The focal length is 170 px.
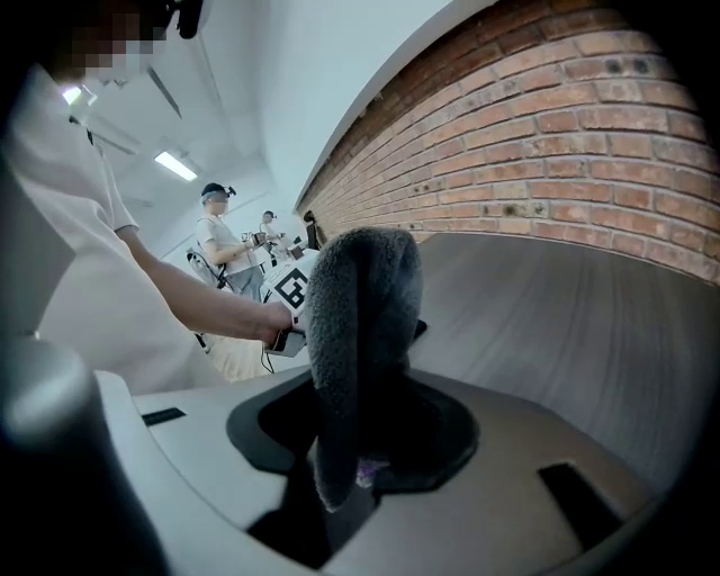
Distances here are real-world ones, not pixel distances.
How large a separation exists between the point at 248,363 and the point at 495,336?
7.756 feet

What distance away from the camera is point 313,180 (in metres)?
1.786

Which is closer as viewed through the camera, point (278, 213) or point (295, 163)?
point (295, 163)

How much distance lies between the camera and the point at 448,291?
1.266 ft

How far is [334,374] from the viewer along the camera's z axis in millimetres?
68

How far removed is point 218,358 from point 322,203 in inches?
112.65

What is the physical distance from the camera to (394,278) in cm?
8.0

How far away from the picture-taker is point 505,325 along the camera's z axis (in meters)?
0.244

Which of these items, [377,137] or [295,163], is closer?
[377,137]

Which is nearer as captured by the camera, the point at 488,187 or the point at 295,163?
the point at 488,187

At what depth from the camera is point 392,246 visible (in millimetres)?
79

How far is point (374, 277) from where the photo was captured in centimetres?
7.8

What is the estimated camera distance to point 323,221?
7.612ft

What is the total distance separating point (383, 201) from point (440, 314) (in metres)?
0.882

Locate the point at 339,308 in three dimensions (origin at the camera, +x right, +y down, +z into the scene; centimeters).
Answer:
(-0.8, 1.0, 6.9)

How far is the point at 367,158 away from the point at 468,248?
0.788 meters

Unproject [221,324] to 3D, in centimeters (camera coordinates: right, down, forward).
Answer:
(-23.0, 6.6, 23.7)
